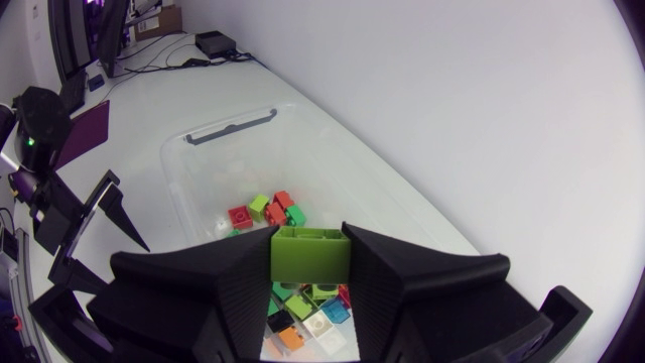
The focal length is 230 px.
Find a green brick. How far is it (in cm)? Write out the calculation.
Pixel: (260, 201)
Edge pixels: (253, 219), (261, 194)
Span in the image = √((261 - 253)² + (219 - 194)²) = 26 px
Physical span ≈ 4.2 cm
Distance from the camera = focal length × physical span / span in the image = 230 × 4.2 / 26 = 37.2 cm
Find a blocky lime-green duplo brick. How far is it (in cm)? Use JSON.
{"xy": [309, 250], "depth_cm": 9.1}
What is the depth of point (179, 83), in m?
0.616
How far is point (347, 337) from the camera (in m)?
0.261
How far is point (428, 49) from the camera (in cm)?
34.3
